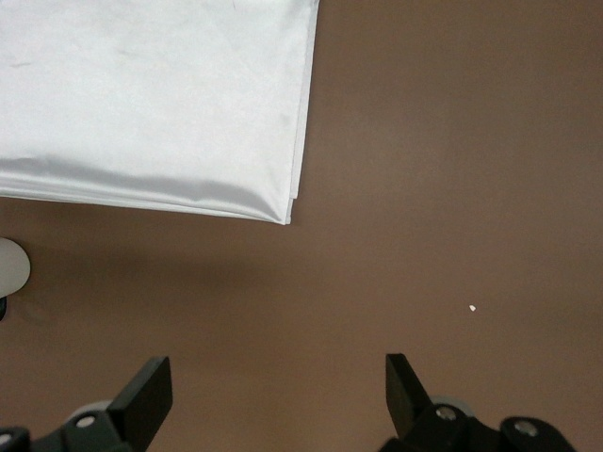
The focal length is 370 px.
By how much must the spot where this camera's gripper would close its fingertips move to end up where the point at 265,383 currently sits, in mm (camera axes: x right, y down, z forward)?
(-50, 186, 407)

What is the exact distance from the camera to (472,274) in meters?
0.560

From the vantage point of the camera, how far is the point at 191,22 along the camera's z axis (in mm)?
499

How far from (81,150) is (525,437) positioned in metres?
0.583

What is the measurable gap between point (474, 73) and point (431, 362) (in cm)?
44.1

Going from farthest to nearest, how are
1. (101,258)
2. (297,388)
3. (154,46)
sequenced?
(297,388)
(101,258)
(154,46)

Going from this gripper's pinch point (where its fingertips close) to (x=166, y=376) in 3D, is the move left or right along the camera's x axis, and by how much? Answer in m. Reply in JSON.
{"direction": "left", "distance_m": 0.044}

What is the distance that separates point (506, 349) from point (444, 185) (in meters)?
0.285

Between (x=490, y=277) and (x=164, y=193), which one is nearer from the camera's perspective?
(x=164, y=193)

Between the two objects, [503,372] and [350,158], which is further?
[503,372]

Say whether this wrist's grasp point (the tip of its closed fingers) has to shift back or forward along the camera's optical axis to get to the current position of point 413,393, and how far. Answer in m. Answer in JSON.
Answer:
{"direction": "back", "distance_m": 0.047}

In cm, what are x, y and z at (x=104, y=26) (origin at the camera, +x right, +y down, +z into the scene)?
(-27.5, -27.7, 49.7)

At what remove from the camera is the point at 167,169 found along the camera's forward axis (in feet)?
1.702

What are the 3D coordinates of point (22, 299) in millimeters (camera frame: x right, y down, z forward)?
(-423, 109, 542)

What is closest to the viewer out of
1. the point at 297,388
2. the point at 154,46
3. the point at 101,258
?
the point at 154,46

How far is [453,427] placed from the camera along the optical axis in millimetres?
98

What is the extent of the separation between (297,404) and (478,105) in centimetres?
53.2

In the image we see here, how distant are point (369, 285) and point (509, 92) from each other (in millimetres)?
349

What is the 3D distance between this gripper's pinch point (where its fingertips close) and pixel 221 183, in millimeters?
394

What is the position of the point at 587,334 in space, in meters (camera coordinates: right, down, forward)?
(0.454, 0.172, 0.578)

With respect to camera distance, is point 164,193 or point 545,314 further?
point 545,314

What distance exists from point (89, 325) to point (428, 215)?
54.0 cm

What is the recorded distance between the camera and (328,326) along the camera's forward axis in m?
0.562

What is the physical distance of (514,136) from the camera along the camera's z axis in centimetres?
53.5

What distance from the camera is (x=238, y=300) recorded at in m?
0.553

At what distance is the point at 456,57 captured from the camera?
518 mm

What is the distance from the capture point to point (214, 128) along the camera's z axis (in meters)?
0.518
